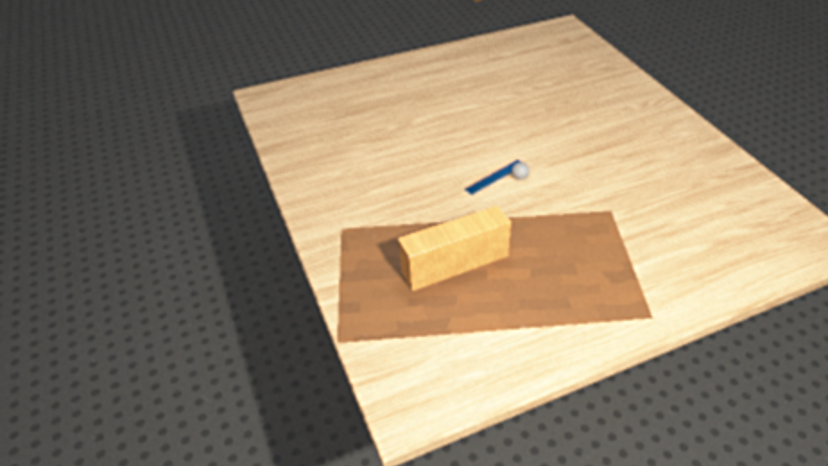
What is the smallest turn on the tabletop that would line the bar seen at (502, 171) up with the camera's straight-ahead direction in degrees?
55
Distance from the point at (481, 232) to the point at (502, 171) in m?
0.31
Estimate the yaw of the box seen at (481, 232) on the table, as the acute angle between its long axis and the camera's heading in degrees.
69
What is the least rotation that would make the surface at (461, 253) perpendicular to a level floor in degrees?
0
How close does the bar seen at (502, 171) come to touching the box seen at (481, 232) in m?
0.15
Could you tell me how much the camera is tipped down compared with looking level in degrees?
43
